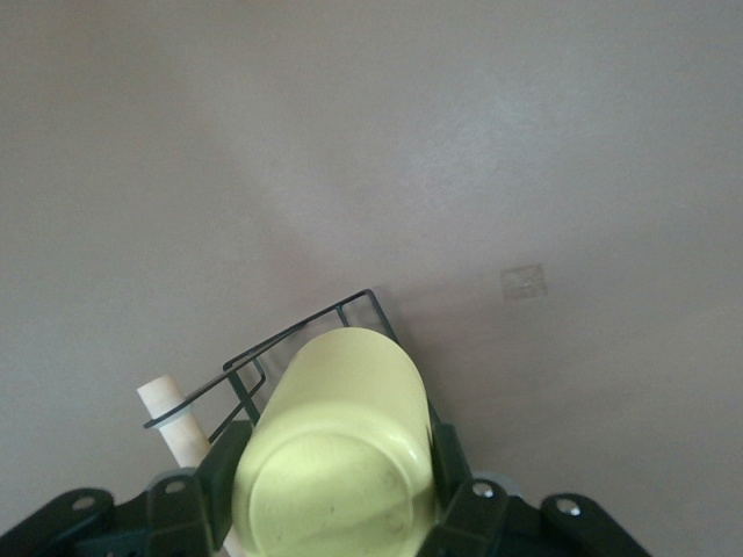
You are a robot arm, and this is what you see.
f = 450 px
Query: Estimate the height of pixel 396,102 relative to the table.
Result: 0.0 cm
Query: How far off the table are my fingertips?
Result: 17.8 cm
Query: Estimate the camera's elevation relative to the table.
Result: 33.1 cm
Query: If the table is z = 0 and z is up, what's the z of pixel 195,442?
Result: 17.7 cm
